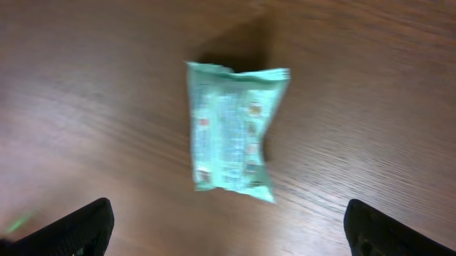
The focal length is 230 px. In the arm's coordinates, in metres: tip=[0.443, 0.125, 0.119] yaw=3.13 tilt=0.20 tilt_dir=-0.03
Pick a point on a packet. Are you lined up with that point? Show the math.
Packet: at (235, 98)
Going straight down, the gripper lands at: (250, 124)
Gap right in the image ≈ -0.011 m
Gap up in the image ≈ 0.021 m
Image right, in the arm's axes = (cos(yaw), sin(yaw)) = (cos(3.13), sin(3.13)) = (-1.000, 0.012)
Image up, in the arm's axes = (-sin(yaw), cos(yaw)) = (-0.012, -1.000)
Move = gap right · image right + gap up · image up = -0.011 · (-1.000, 0.012) + 0.021 · (-0.012, -1.000) = (0.011, -0.021) m
Target = tip + move = (0.443, 0.125) + (0.011, -0.021) = (0.454, 0.104) m
Length of the move = √(0.011² + (-0.021)²) = 0.024 m
Lined up (within 0.02 m)? 0.024 ≥ 0.02, so no
